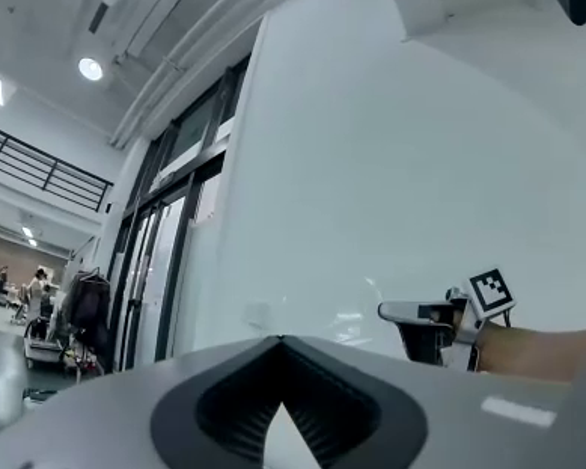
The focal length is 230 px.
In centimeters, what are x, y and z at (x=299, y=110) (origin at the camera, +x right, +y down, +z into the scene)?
(3.4, -63.8, 108.2)

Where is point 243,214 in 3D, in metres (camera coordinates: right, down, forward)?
(-0.240, -0.095, 1.077)

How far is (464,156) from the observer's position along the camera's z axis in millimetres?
561

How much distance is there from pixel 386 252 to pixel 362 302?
0.159 m

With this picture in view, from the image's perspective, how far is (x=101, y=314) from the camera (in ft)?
7.872

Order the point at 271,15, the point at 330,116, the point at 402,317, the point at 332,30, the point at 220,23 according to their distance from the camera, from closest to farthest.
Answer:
the point at 402,317 < the point at 330,116 < the point at 332,30 < the point at 271,15 < the point at 220,23

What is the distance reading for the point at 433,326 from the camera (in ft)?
0.919

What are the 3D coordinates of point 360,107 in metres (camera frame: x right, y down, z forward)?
(0.283, -0.521, 0.845)

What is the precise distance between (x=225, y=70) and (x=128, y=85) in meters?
2.576

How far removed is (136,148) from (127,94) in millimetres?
1424

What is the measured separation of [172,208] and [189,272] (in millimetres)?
1005

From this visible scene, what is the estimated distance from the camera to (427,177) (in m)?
0.617

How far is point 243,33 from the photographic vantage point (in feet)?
7.936

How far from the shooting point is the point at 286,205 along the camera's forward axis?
92.3 cm

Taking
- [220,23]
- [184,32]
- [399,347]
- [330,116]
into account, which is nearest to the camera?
[399,347]

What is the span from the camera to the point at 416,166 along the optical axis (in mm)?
644

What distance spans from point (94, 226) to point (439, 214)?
5841 millimetres

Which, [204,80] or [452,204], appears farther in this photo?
[204,80]

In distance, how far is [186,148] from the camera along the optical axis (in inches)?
126.59

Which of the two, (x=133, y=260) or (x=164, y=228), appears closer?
(x=164, y=228)

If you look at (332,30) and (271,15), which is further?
(271,15)

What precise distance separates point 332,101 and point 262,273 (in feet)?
2.723

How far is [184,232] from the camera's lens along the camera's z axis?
1972 mm
